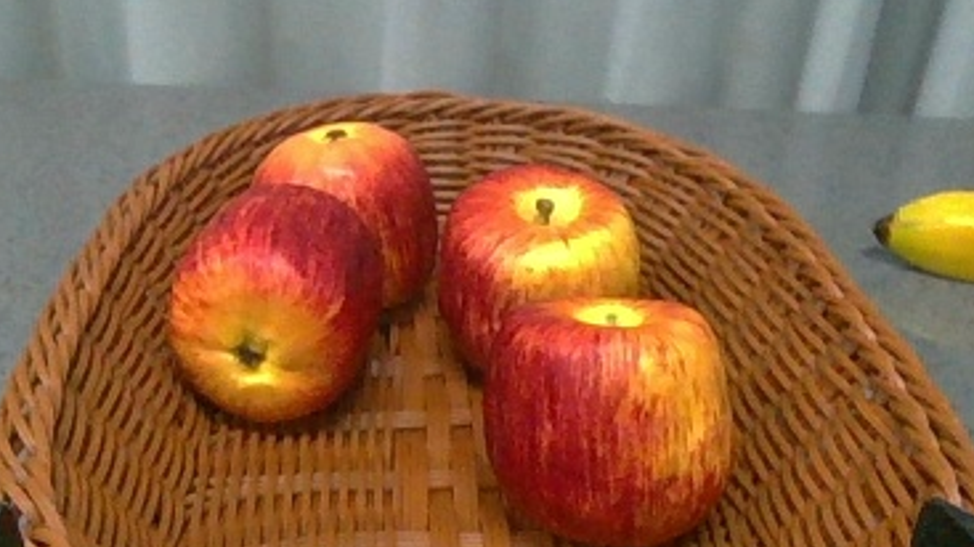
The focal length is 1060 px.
Is the apple seen at column 606, row 407 to the gripper's left or to its right? Answer: Right
find the forward offset of the apple seen at column 606, row 407 from the fingertips along the gripper's pointing direction
Use meters. Answer: Approx. 0.135 meters
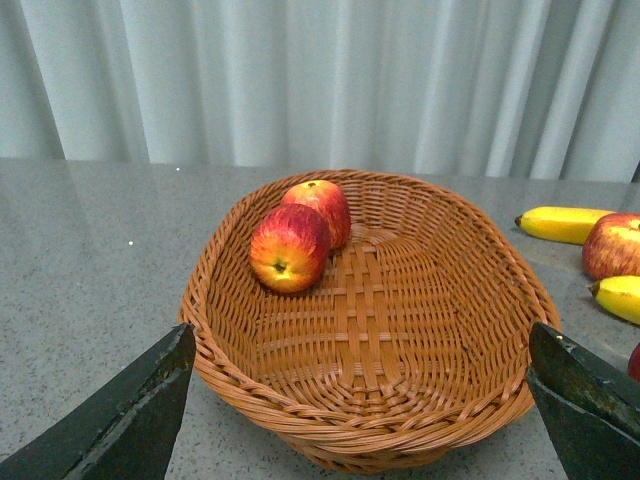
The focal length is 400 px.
Is the banana seen at column 558, row 224 to the gripper's left or to its right? Answer: Right
find the forward offset of the apple seen at column 290, row 240 from the fingertips along the gripper's pointing direction
Use meters. Answer: Approx. 0.194 meters
